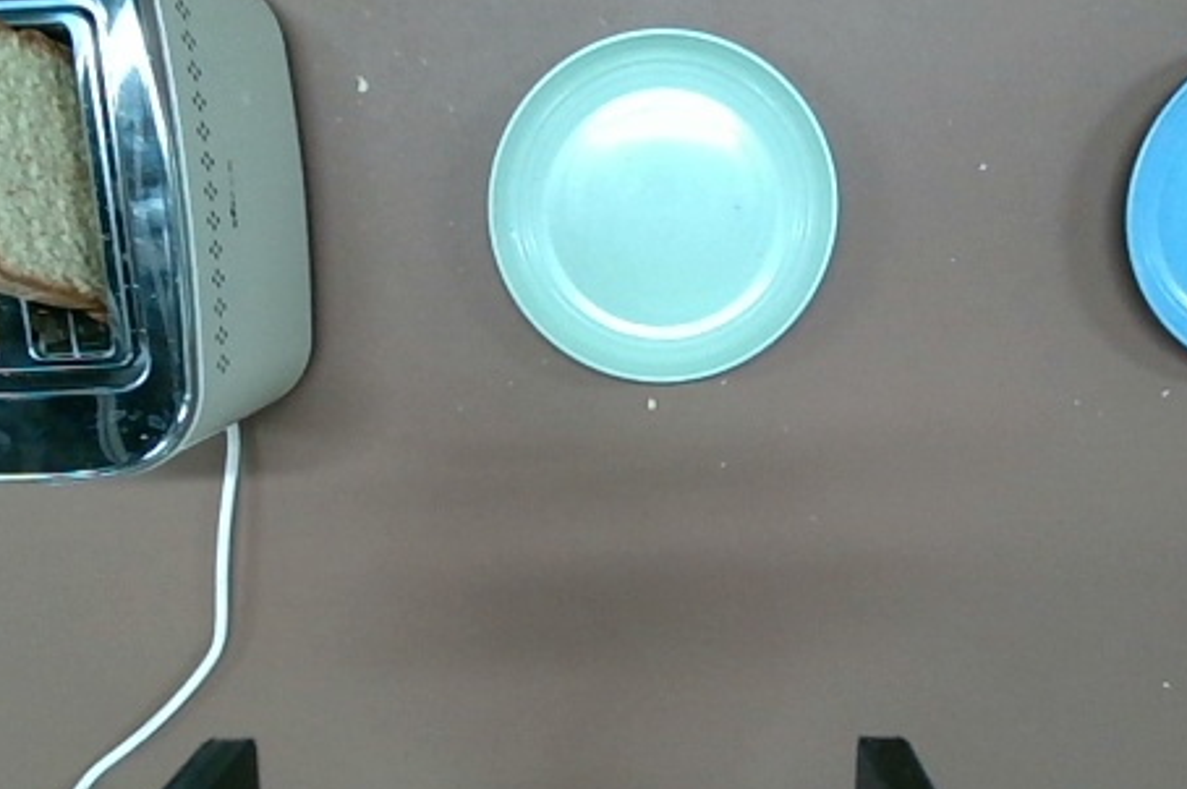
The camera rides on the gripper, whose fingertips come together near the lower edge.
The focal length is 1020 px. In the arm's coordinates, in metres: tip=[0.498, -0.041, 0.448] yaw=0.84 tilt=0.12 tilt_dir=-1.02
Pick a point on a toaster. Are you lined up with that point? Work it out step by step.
Toaster: at (179, 50)
Spot straight below the gripper: (634, 330)
Error right in the image ≈ -0.191 m
Error up in the image ≈ 0.149 m
Image right, in the arm's axes = (cos(yaw), sin(yaw)) = (cos(0.84), sin(0.84)) = (0.667, 0.745)
Image up, in the arm's axes = (-sin(yaw), cos(yaw)) = (-0.745, 0.667)
Move = error right * image right + error up * image up = -0.191 * (0.667, 0.745) + 0.149 * (-0.745, 0.667) = (-0.238, -0.043) m
Target = tip + move = (0.498, -0.041) + (-0.238, -0.043) = (0.260, -0.084) m
Length of the move = sqrt((-0.238)^2 + (-0.043)^2) = 0.242 m
Lined up (within 0.02 m)? 0.242 >= 0.02, so no
